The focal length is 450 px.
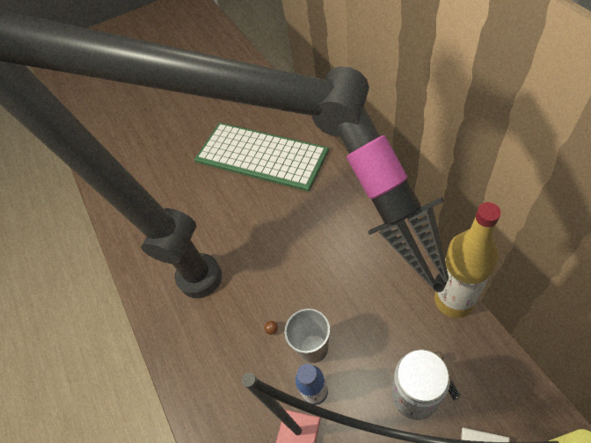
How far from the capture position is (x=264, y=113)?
1178 millimetres

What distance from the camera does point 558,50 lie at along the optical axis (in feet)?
2.464

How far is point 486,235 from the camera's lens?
605mm

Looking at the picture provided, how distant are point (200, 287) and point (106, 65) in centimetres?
47.8

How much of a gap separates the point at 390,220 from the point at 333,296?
0.292 meters

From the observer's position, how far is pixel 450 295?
0.749 metres

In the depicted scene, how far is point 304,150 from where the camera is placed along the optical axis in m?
1.066

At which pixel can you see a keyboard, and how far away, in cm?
[263,156], 107.5 cm

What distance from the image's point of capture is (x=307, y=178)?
3.342 ft

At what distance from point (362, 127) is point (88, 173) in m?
0.378

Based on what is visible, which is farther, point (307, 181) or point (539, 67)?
point (307, 181)

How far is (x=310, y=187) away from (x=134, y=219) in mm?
418

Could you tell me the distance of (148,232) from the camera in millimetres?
741

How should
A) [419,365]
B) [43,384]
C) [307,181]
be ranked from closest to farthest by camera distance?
[419,365] → [307,181] → [43,384]

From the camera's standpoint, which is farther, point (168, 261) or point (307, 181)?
point (307, 181)

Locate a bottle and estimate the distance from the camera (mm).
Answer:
[470,264], 651 mm

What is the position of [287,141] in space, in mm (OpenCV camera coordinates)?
(-19, -194, 1093)

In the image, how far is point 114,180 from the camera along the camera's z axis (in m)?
0.654

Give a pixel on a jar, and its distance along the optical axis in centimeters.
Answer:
(419,384), 62.9 centimeters

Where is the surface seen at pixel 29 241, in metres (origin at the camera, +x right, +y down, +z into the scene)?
(-1.089, 0.081, 1.939)
